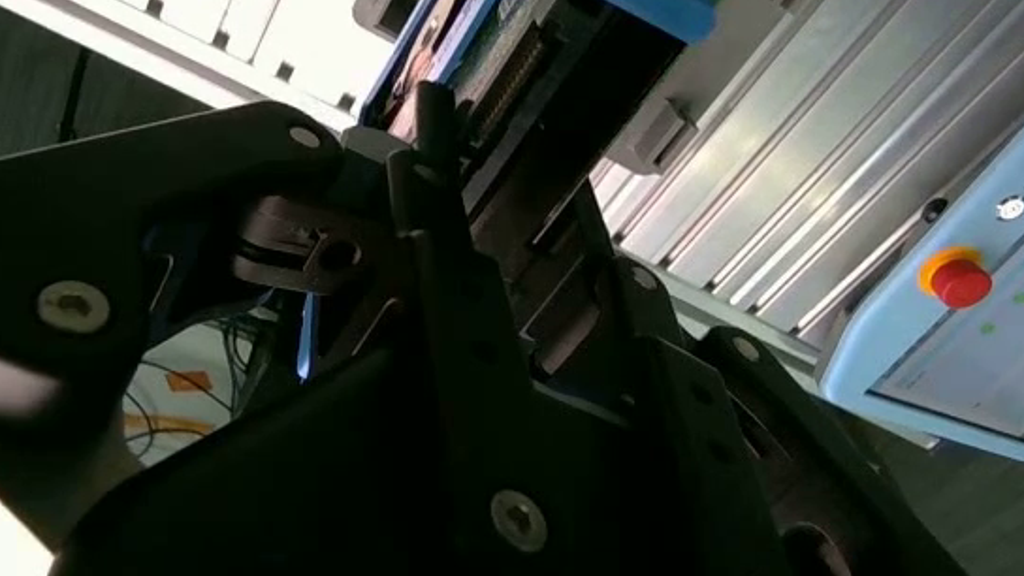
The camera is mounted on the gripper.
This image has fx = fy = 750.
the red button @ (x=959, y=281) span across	2.8 cm
